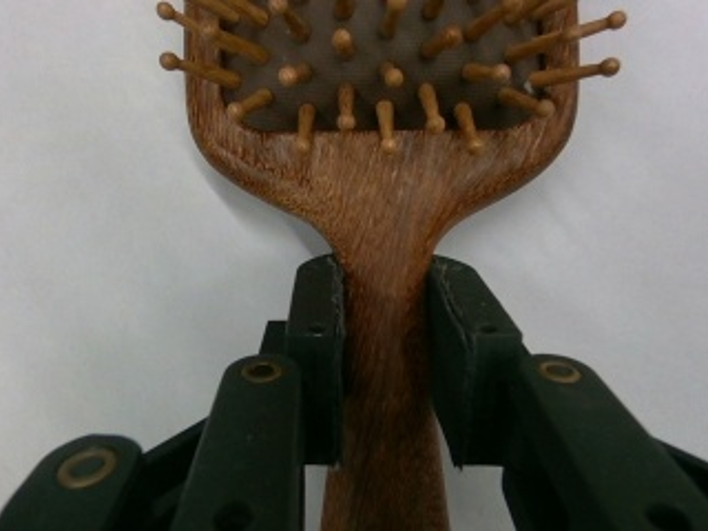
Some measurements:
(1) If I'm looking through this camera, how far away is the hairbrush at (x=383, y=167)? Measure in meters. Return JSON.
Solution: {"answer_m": 0.092}
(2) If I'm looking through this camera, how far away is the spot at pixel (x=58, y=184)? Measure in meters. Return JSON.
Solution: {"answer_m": 0.111}
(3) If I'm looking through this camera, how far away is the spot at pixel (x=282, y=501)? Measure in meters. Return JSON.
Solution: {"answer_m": 0.049}
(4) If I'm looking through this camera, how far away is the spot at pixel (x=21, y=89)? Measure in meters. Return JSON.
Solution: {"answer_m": 0.112}
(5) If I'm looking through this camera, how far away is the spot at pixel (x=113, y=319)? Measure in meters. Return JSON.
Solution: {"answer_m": 0.109}
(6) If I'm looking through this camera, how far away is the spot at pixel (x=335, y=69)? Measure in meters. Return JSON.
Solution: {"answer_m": 0.089}
